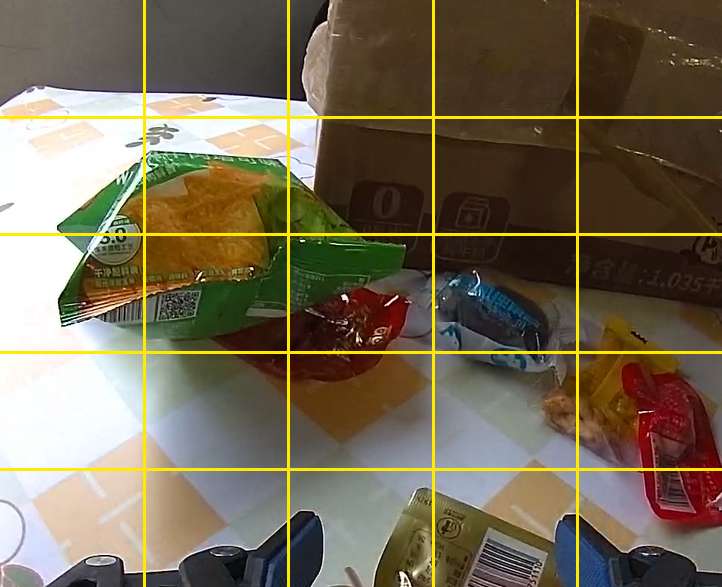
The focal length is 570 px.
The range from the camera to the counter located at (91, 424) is twenty centimetres.
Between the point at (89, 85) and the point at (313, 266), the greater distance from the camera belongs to the point at (89, 85).
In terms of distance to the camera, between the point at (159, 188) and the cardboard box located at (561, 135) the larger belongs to the cardboard box located at (561, 135).
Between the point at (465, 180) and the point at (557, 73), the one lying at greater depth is the point at (465, 180).
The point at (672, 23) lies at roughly twenty centimetres from the camera.
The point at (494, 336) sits twenty-four centimetres from the camera.
